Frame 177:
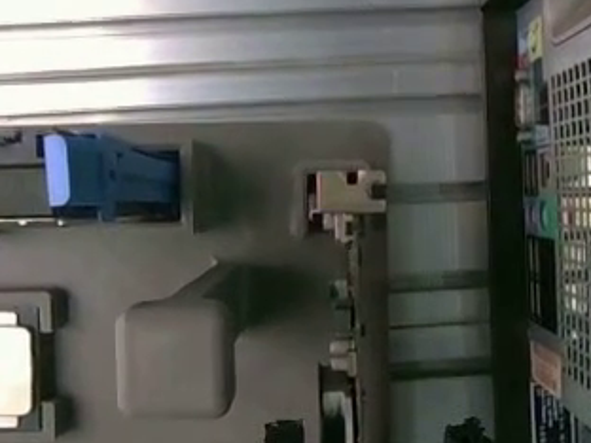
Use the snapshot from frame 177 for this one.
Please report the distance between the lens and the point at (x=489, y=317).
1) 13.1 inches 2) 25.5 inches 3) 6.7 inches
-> 1
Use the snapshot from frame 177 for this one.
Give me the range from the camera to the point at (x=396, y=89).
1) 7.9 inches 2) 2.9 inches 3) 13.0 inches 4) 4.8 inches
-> 3
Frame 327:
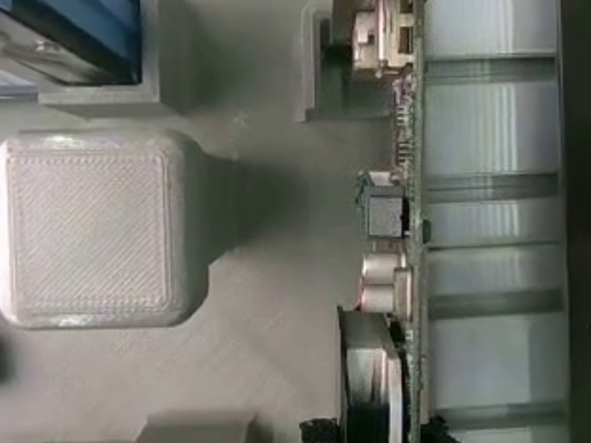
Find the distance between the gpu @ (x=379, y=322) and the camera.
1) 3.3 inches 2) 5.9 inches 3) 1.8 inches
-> 2
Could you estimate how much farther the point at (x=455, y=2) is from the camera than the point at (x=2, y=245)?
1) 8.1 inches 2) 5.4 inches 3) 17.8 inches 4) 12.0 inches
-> 2
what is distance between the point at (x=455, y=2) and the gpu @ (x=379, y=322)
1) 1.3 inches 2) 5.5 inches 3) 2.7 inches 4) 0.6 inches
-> 2
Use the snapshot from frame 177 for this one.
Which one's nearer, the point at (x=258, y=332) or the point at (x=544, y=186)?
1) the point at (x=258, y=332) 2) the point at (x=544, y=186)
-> 2
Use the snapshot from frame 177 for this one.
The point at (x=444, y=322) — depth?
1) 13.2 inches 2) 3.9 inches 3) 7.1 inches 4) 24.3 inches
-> 1
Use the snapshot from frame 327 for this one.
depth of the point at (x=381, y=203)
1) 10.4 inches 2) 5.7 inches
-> 2
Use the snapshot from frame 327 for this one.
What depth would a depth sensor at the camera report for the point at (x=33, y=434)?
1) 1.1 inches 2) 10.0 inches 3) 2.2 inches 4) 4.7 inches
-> 2
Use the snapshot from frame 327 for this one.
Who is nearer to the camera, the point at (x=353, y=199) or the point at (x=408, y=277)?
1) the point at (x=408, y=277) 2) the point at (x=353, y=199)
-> 1
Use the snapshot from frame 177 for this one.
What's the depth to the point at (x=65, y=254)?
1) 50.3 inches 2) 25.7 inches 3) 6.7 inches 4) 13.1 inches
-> 4
